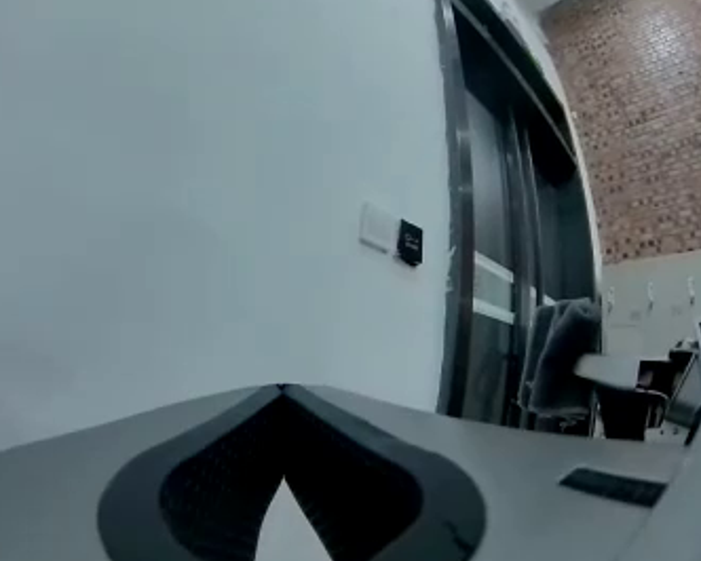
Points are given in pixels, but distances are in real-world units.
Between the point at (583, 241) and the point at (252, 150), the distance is 255.9 cm.
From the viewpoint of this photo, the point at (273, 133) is 49.4 cm away.
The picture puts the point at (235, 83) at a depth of 44.4 cm.
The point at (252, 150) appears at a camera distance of 46.6 cm.
